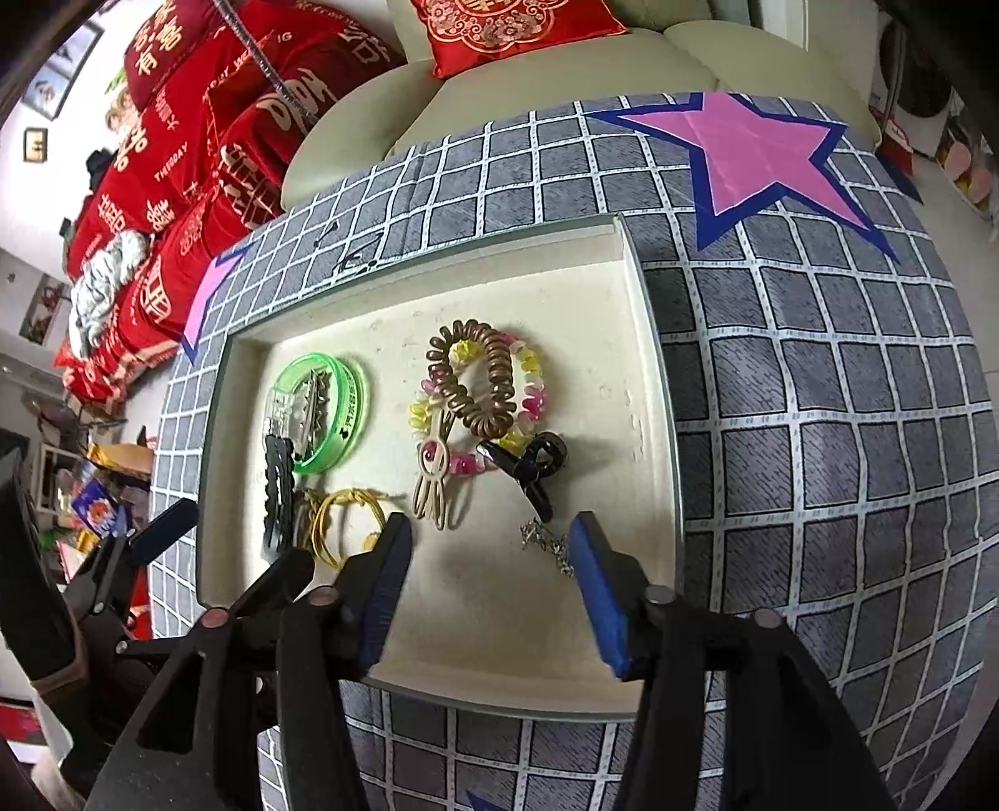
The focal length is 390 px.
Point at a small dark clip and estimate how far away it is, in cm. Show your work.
Location: (529, 468)
Edges: (516, 480), (561, 438)
Apparent span = sqrt((561 - 516)^2 + (480 - 438)^2) = 62 px
Real span ≈ 2.5 cm
Distance = focal length * real span / apparent span = 390 * 2.5 / 62 = 15.7 cm
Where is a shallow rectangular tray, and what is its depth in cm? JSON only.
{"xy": [491, 629], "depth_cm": 15.7}
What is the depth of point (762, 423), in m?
0.14
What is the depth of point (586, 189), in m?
0.20
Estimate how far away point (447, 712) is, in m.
0.15
